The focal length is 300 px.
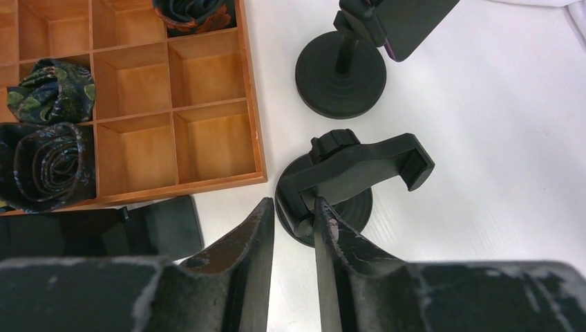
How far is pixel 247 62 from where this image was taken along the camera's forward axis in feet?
1.082

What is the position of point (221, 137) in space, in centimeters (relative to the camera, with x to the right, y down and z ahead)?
(-9.2, -3.5, 36.1)

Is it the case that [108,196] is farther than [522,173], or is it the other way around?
[522,173]

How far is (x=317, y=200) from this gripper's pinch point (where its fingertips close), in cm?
1.9

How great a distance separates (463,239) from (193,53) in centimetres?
39.0

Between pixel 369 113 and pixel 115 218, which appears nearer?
pixel 115 218

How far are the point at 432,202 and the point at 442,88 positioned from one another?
142 mm

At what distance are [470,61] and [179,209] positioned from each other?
15.88 inches

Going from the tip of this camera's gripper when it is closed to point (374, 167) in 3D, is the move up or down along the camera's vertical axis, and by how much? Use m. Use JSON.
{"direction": "up", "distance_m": 0.018}

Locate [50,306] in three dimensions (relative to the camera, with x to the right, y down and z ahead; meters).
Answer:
(-0.026, 0.015, 0.031)

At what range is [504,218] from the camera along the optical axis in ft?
1.134

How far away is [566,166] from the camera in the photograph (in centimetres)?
35.4

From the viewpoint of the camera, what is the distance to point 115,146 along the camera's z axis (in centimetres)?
34.7

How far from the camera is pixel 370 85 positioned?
358 mm

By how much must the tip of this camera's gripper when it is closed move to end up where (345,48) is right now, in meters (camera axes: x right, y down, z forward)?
(0.051, -0.139, 0.154)

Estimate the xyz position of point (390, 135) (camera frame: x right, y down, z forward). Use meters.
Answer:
(0.112, -0.038, 0.363)

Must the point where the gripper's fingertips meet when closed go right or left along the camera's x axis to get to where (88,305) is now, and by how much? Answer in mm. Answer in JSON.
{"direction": "left", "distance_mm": 20}

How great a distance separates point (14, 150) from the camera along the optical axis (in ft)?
0.982

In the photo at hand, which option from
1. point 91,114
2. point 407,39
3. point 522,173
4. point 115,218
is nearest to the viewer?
point 407,39

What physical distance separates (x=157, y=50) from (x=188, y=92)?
0.057 metres

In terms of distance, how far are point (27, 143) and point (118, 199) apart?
11.1cm

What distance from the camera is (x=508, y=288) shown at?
3.2cm

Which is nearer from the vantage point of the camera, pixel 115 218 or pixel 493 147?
pixel 115 218

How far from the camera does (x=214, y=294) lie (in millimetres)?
46

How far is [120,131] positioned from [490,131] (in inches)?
17.62

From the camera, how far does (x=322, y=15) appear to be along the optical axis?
15.29 inches

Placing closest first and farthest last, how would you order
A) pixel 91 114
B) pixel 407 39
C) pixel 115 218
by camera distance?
1. pixel 407 39
2. pixel 115 218
3. pixel 91 114
